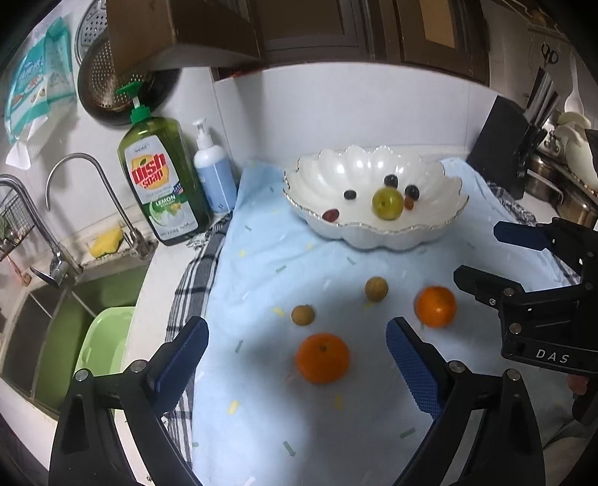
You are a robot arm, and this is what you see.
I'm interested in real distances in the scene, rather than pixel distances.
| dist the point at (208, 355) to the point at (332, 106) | 17.7 in |
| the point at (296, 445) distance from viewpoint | 5.3 in |
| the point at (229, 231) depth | 14.2 in |
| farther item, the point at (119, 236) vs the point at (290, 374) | the point at (119, 236) |
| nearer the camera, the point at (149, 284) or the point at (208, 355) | the point at (208, 355) |
